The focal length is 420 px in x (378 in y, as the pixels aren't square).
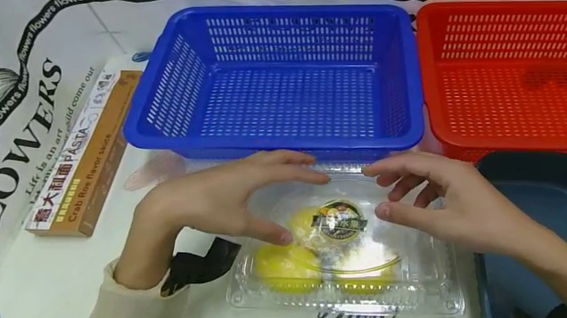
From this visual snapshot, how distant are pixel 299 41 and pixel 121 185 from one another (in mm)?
338

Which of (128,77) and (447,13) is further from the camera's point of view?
(128,77)

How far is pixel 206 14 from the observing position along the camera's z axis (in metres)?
0.61

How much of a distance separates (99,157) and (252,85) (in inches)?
9.30

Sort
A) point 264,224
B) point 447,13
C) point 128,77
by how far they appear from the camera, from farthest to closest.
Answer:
1. point 128,77
2. point 447,13
3. point 264,224

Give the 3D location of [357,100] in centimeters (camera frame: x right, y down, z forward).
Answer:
(11.0, -9.6, 60.6)

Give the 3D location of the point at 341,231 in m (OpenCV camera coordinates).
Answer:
(0.058, 0.079, 0.421)

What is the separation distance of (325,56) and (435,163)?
1.159ft

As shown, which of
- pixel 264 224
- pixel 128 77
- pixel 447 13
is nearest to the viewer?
pixel 264 224

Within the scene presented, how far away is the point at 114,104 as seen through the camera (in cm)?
62.0

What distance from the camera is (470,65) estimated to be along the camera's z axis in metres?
0.62

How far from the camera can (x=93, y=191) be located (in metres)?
0.55

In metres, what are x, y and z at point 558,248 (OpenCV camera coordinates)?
(0.204, 0.074, 0.300)

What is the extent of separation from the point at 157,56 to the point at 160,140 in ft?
0.41

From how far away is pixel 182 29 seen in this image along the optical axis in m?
0.61

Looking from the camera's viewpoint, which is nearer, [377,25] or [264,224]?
[264,224]

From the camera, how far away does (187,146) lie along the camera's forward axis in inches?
22.42

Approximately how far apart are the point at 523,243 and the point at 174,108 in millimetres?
449

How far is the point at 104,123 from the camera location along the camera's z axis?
1.973ft

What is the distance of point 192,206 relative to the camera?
0.35 metres

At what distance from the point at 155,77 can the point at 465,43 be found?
450 millimetres

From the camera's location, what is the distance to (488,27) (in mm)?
578
